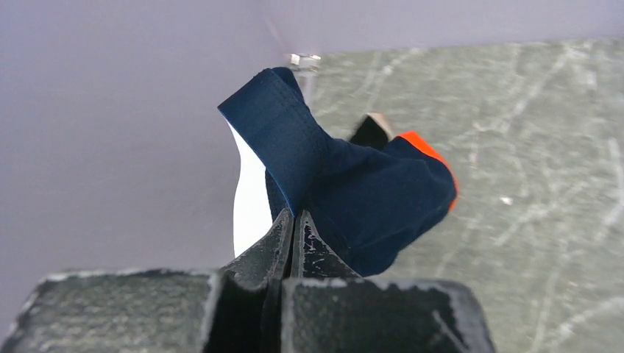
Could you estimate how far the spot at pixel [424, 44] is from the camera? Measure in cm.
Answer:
roughly 56.2 cm
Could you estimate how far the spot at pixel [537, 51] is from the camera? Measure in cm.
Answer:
roughly 51.4 cm
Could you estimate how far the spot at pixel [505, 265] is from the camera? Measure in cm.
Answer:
roughly 45.6 cm
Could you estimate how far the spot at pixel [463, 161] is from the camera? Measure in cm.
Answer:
roughly 50.4 cm
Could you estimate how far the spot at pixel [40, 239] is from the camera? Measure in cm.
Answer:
roughly 20.6 cm
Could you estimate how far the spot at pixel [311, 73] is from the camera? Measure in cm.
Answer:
roughly 61.6 cm
